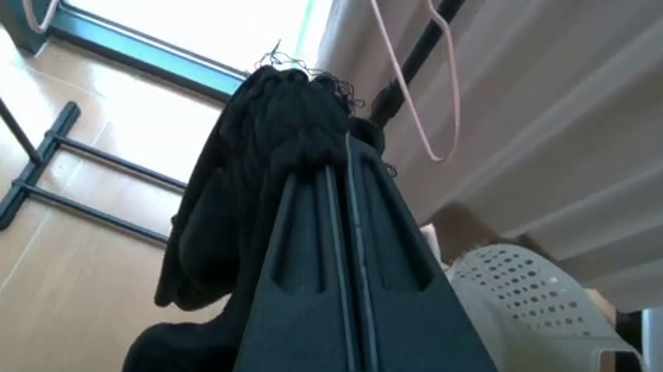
**Can you estimate how far point (540, 127) is from point (11, 336)? [inches] A rough figure will do.**
45

**Which sits further from the lens, point (502, 46) or point (175, 80)?**
point (175, 80)

**Camera-to-point (403, 172) range? [inches] A rough figure will do.**
41

**is point (495, 87) more distant from the lens than point (427, 189)
Write 1 for yes and 0 for no.**
0

**What's the z-distance of point (540, 127) from the camera? [inches] A rough figure will do.**
30

**So how far is point (502, 46) from point (427, 189)? [inches] A rough figure will do.**
18

**Work out how far point (175, 80) is from point (403, 172). [inches] A rough figure will do.**
27

**What is the depth value of point (11, 336)? [inches] A rough figure will do.**
38

